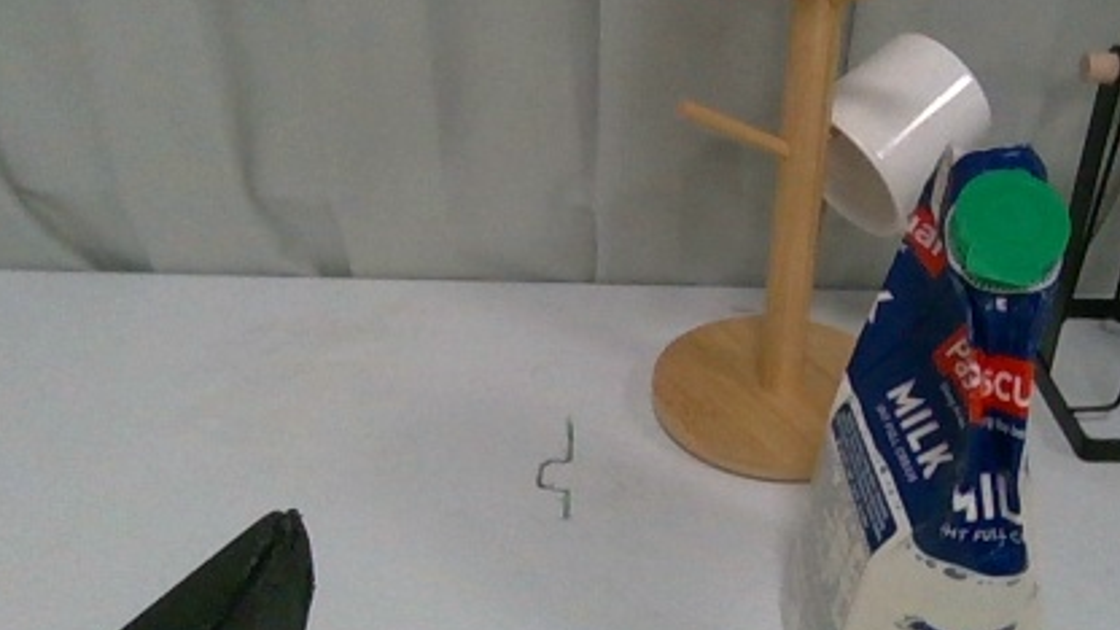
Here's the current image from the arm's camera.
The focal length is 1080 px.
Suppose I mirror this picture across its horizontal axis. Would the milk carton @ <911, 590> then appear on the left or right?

right

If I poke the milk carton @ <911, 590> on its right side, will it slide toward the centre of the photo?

yes

